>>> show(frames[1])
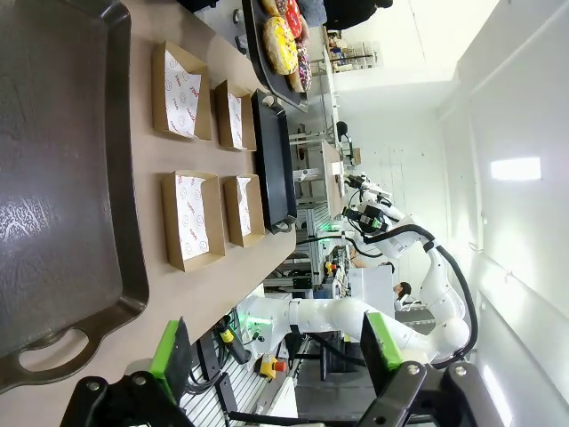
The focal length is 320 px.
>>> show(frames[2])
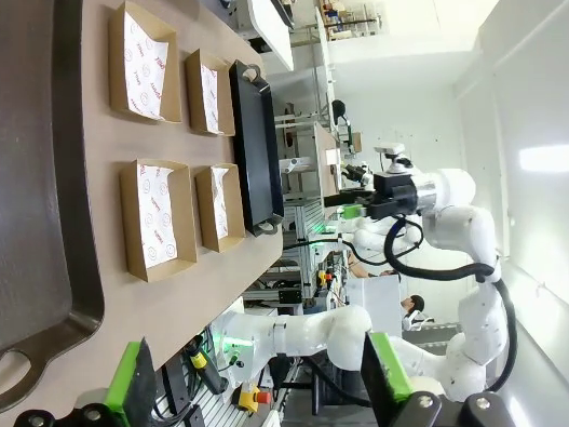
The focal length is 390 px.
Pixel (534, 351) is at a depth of 2.94 m.
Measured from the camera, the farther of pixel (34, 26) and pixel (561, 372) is pixel (561, 372).
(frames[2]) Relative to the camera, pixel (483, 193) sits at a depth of 4.18 m.
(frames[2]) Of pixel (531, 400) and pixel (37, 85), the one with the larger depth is pixel (531, 400).
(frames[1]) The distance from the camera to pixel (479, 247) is 3.54 m.
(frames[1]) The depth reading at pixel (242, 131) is 0.73 m.
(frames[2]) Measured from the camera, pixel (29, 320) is 0.27 m away.
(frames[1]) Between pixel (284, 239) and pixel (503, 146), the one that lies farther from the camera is pixel (503, 146).
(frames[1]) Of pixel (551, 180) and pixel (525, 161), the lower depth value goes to pixel (551, 180).
